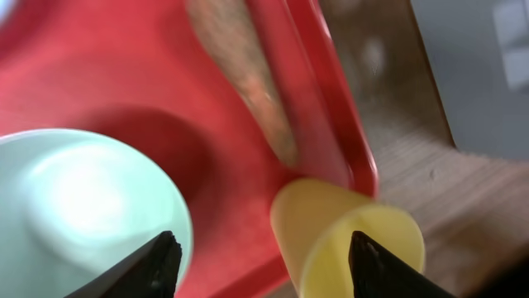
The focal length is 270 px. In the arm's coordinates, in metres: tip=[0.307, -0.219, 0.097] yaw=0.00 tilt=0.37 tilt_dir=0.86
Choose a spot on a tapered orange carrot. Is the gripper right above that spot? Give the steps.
Tapered orange carrot: pixel (219, 16)
Where the gripper would land: (227, 170)
Offset right in the image ≈ -0.007 m
Offset up in the image ≈ 0.096 m
Image right, in the arm's axes = (cos(yaw), sin(yaw)) = (cos(0.00), sin(0.00)) = (1.000, 0.000)
Image up, in the arm's axes = (-sin(yaw), cos(yaw)) = (0.000, 1.000)
Move = offset right × image right + offset up × image up = -0.007 × (1.000, 0.000) + 0.096 × (0.000, 1.000) = (-0.007, 0.096) m
Goal = tip + move = (0.307, -0.219) + (-0.007, 0.096) = (0.300, -0.123) m
Distance to move = √((-0.007)² + 0.096²) = 0.096 m
Lined up (within 0.02 m)? 0.096 ≥ 0.02, so no
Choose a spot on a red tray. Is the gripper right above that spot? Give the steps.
Red tray: pixel (109, 71)
Where the gripper would land: (227, 170)
Offset right in the image ≈ -0.072 m
Offset up in the image ≈ 0.068 m
Image right, in the arm's axes = (cos(yaw), sin(yaw)) = (cos(0.00), sin(0.00)) = (1.000, 0.000)
Image up, in the arm's axes = (-sin(yaw), cos(yaw)) = (0.000, 1.000)
Move = offset right × image right + offset up × image up = -0.072 × (1.000, 0.000) + 0.068 × (0.000, 1.000) = (-0.072, 0.068) m
Goal = tip + move = (0.307, -0.219) + (-0.072, 0.068) = (0.235, -0.151) m
Distance to move = √((-0.072)² + 0.068²) = 0.099 m
Lined up (within 0.02 m)? 0.099 ≥ 0.02, so no
